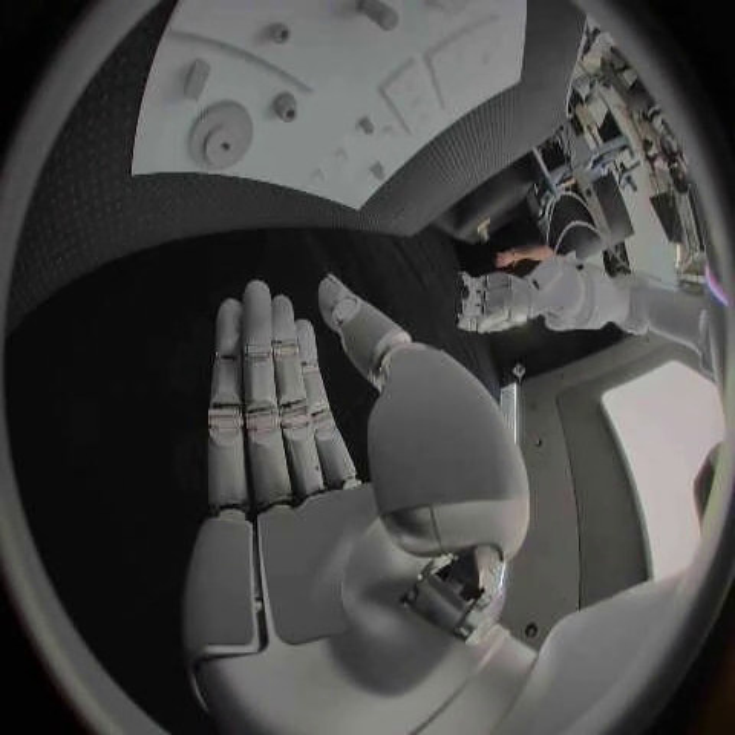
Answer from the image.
What's the depth to the point at <225, 175> (cm)? Return JSON. Answer: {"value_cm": 16.5}
How far apart are the point at <470, 170> and the point at <382, 212> in real space, point to point (cm)? Return JSON. Answer: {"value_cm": 28.9}
How far does the point at <452, 158> lie from the point of view of this shot (cm)? Return JSON. Answer: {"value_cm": 35.4}
Let me know the depth of the point at <382, 212>. In cm, please. Return JSON. Answer: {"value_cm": 46.5}
I need to know which of the point at <469, 179> and the point at <429, 173> is farther from the camera. Return JSON. Answer: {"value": "point at <469, 179>"}
Is the point at <470, 170> farther from the camera than the point at <354, 195>? Return JSON. Answer: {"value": true}
How far apart are the point at <469, 179> and the point at <452, 158> in real space, point to point (cm)? Return JSON. Answer: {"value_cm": 19.2}
